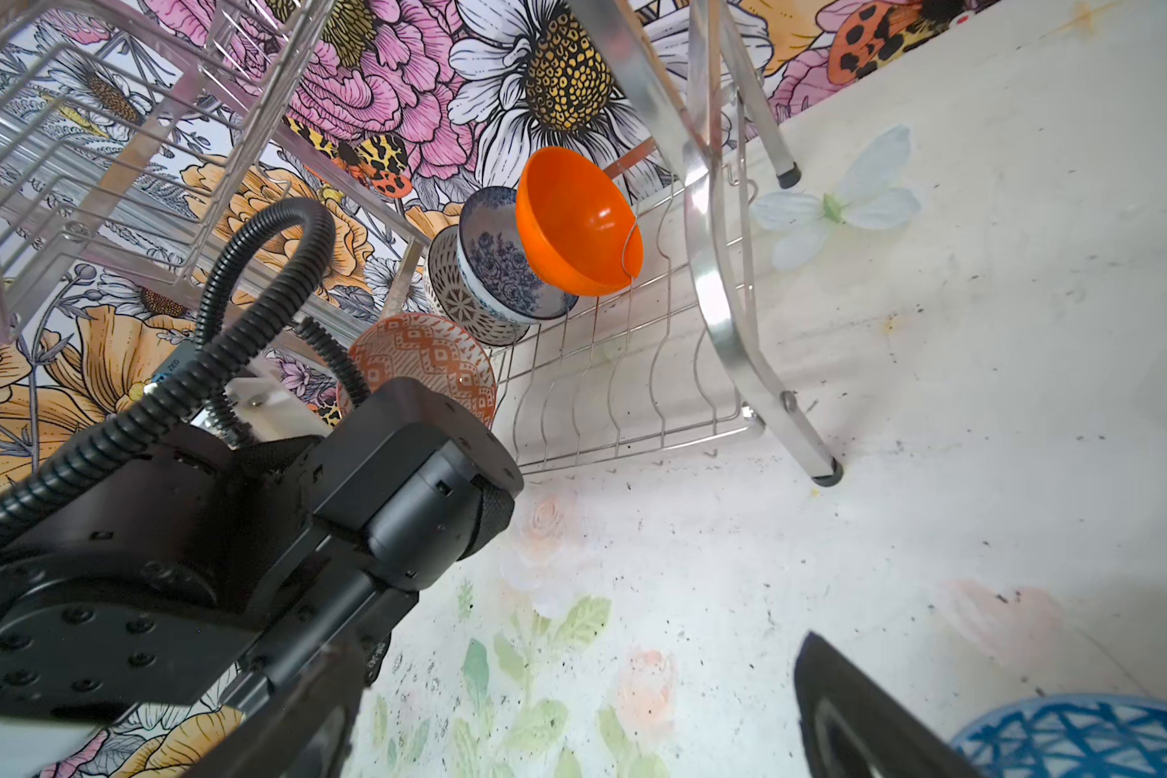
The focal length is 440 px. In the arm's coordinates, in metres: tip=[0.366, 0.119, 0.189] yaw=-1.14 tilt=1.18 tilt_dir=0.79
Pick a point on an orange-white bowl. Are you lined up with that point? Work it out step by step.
Orange-white bowl: at (574, 214)
Spot straight below the gripper: (816, 690)
Error right in the image ≈ -0.065 m
Error up in the image ≈ 0.301 m
Image right, in the arm's axes = (cos(yaw), sin(yaw)) = (cos(-1.14), sin(-1.14)) = (0.418, -0.909)
Image up, in the arm's axes = (-sin(yaw), cos(yaw)) = (0.909, 0.418)
Move = error right × image right + error up × image up = -0.065 × (0.418, -0.909) + 0.301 × (0.909, 0.418) = (0.246, 0.185) m
Target = tip + move = (0.366, 0.119) + (0.246, 0.185) = (0.612, 0.304) m
Distance to move = √(0.246² + 0.185²) = 0.308 m
Lined up (within 0.02 m)? 0.308 ≥ 0.02, so no
